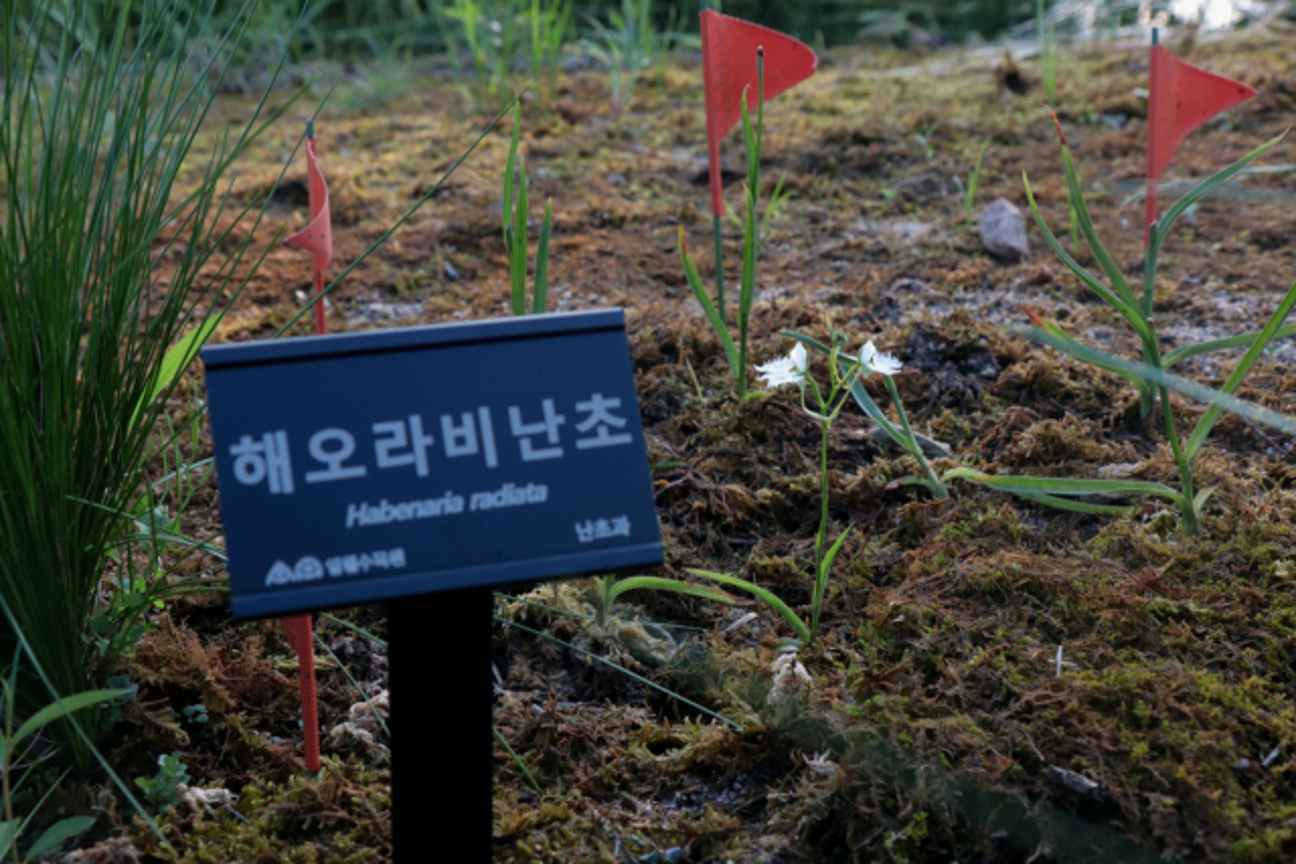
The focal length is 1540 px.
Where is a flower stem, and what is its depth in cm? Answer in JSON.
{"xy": [823, 514], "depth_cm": 80.7}
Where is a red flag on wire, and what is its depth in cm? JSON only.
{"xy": [304, 626], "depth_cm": 72.2}
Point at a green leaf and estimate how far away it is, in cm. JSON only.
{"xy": [1064, 484], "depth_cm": 83.6}
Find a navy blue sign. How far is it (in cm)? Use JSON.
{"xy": [430, 460], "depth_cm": 63.0}
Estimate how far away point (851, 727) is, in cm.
74.6
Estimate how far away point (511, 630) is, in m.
0.864
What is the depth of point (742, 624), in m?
0.861
